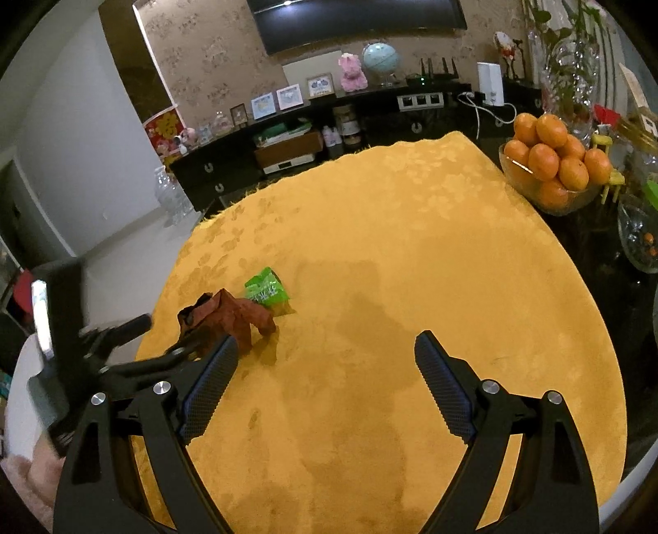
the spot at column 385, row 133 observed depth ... 106 centimetres
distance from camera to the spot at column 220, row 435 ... 19 centimetres
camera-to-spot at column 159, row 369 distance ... 13 centimetres
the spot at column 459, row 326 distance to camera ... 20 centimetres
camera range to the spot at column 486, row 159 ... 37 centimetres
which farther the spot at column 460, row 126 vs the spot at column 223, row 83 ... The spot at column 223, row 83
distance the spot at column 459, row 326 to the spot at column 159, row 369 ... 24 centimetres
